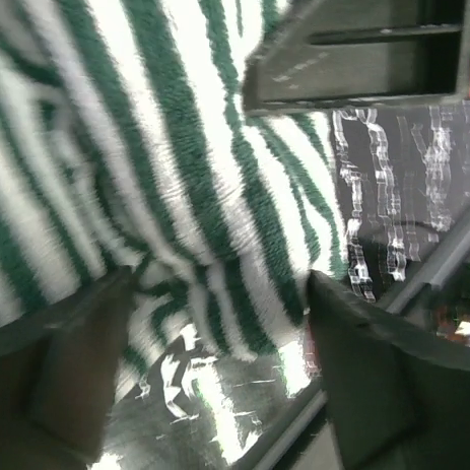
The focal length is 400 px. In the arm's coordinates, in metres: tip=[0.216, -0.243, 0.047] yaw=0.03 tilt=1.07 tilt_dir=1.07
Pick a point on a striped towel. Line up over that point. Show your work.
Striped towel: pixel (114, 152)
Going straight down, the gripper lands at: (217, 281)
Offset right in the picture ≈ -0.044 m
Offset up in the picture ≈ 0.041 m
Picture right, in the arm's axes = (cos(yaw), sin(yaw)) = (cos(0.03), sin(0.03)) = (1.000, 0.030)
Picture up, in the arm's axes = (-sin(yaw), cos(yaw)) = (-0.030, 1.000)
Move = offset right × picture right + offset up × picture up = -0.044 × (1.000, 0.030) + 0.041 × (-0.030, 1.000) = (-0.045, 0.040) m
Target = tip + move = (0.216, -0.243) + (-0.045, 0.040) = (0.171, -0.203) m
Distance to move = √((-0.045)² + 0.040²) = 0.060 m
Lined up already (within 0.02 m)? 0.060 ≥ 0.02, so no
